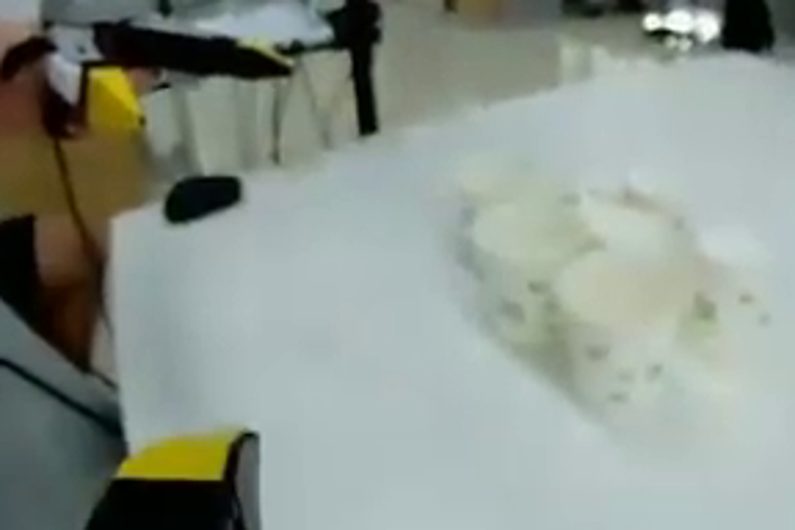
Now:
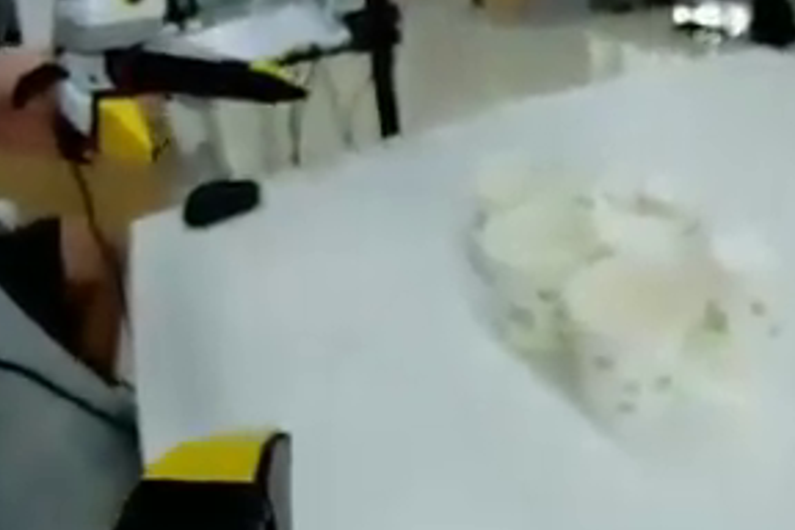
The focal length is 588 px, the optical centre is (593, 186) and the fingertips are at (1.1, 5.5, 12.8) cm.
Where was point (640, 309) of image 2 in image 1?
[631, 300]
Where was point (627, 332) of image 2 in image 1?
[619, 322]
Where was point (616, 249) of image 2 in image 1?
[606, 242]
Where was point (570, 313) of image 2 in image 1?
[561, 304]
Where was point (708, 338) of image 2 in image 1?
[699, 327]
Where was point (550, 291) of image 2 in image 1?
[541, 283]
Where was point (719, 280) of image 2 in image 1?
[707, 272]
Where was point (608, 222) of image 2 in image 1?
[596, 215]
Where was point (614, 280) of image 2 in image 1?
[604, 271]
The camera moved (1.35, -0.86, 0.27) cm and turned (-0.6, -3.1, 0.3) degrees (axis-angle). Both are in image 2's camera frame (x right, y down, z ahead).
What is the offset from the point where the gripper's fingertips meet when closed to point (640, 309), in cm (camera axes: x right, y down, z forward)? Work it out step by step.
Match in image 1: (631, 300)
Lens distortion: small
Without the rotation = (631, 300) rotated by (0.6, 3.1, -0.3) degrees = (664, 294)
Disparity in x = 664 - 640 = 24 px
Pixels from centre = 664 - 593 = 71 px
Depth = (focal length * move right - pixels from centre * move ahead) / disparity = (588 * 1.35 - 71 * 0.27) / 24 = (793.8 - 19.17) / 24 = 774.63 / 24 = 32.3 cm
Right of the camera = (x - centre x) * depth / focal length = (640 - 593) * 32.3 / 588 = 2.6 cm
Down from the camera = (y - centre y) * depth / focal length = (309 - 186) * 32.3 / 588 = 6.8 cm
Offset = (right, down, depth) - fingertips = (2.6, 6.8, 32.3) - (1.1, 5.5, 12.8) = (1.5, 1.3, 19.5) cm
Between the fingers? no
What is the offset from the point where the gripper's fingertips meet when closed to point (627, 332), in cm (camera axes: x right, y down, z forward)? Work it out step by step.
Match in image 1: (619, 322)
Lens distortion: small
Without the rotation = (619, 322) rotated by (0.6, 3.1, -0.3) degrees = (652, 316)
Disparity in x = 652 - 627 = 25 px
Pixels from centre = 652 - 593 = 59 px
Depth = (focal length * move right - pixels from centre * move ahead) / disparity = (588 * 1.35 - 59 * 0.27) / 25 = (793.8 - 15.93) / 25 = 777.87 / 25 = 31.1 cm
Right of the camera ≈ 1.9 cm
Down from the camera ≈ 7.9 cm
Offset = (right, down, depth) - fingertips = (1.9, 7.9, 31.1) - (1.1, 5.5, 12.8) = (0.8, 2.4, 18.3) cm
Between the fingers? no
